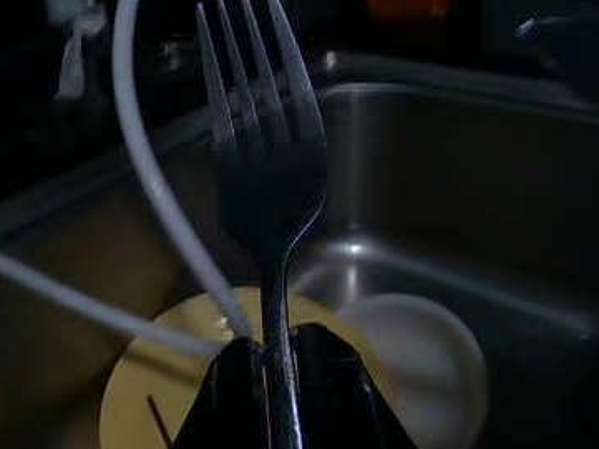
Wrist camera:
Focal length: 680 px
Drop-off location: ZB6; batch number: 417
From where this photo was taken, how far away is the fork @ (261, 174) (mm)? Answer: 124
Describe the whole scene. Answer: A metal fork is held upright by dark gripper jaws above a metal sink in dim light. A round yellow dish and a round white dish sit in the sink below. Pale tubes or cables curve in from the left towards the gripper.
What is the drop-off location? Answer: Location ZB6
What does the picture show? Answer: A gripper holds a fork over a dimly lit metal sink with a yellow dish and a white dish in it.
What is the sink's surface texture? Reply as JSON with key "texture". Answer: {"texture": "smooth and shiny"}
Tell me the distance from the viewpoint to pixel (60, 118). I need it in mm. Answer: 463
